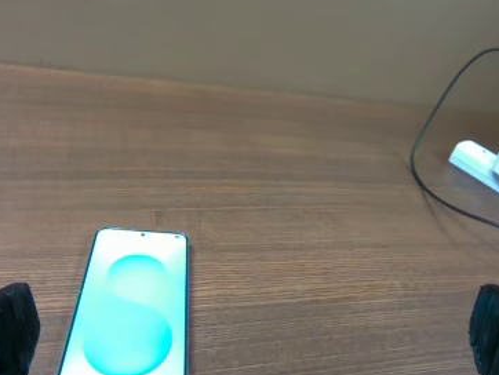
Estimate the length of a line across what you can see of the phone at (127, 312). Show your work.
Actual size ≈ 6.7 cm
Opposite edges: (74, 312), (186, 313)
Size in pixels = √((186 - 74)² + (313 - 312)²) = 112 px
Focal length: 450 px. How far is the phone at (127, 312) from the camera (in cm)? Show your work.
Depth = focal length × actual size / size in pixels = 450 × 6.7 / 112 = 26.9 cm
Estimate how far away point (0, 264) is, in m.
0.297
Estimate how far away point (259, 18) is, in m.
0.607
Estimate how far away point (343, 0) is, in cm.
62.5
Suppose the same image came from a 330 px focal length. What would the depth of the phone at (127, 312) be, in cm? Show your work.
Depth = focal length × actual size / size in pixels = 330 × 6.7 / 112 = 19.7 cm
